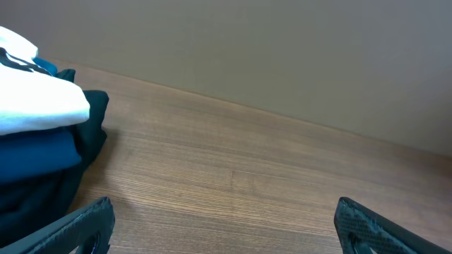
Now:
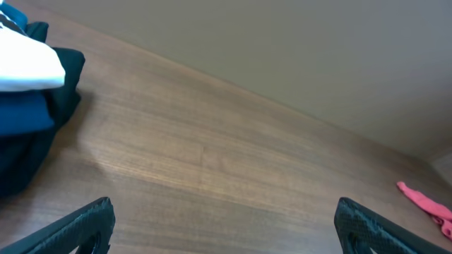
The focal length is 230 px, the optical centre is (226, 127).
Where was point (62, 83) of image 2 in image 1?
[87, 117]
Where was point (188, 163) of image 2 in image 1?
[218, 190]
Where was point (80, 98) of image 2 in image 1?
[106, 136]
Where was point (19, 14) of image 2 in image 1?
[50, 66]
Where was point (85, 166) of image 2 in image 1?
[114, 202]
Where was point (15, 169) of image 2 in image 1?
[45, 210]
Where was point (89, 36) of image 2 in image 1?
[111, 79]
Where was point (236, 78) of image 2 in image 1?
[256, 100]
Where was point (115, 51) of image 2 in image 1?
[136, 90]
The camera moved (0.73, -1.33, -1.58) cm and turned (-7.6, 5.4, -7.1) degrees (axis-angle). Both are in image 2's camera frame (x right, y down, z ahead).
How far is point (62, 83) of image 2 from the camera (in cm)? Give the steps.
In image 1: (87, 117)
Lens distortion: small
Corrected for the turn = (87, 117) rotated by (7.6, -5.4, 7.1) degrees = (57, 64)
Disparity in y = 64 - 83 = -19 px
Pixels from centre = 64 - 127 = -63 px
Depth = (focal length * move down - pixels from centre * move ahead) / disparity = (230 * (-1.33) - (-63) * (-1.58)) / (-19) = (-305.9 - 99.54) / (-19) = -405.44 / (-19) = 21.3 cm
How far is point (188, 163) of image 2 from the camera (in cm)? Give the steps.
In image 1: (218, 190)
Lens distortion: small
Corrected for the turn = (218, 190) rotated by (7.6, -5.4, 7.1) degrees = (191, 156)
Disparity in y = 156 - 163 = -7 px, too small to triangulate
Estimated depth: about 36.1 cm
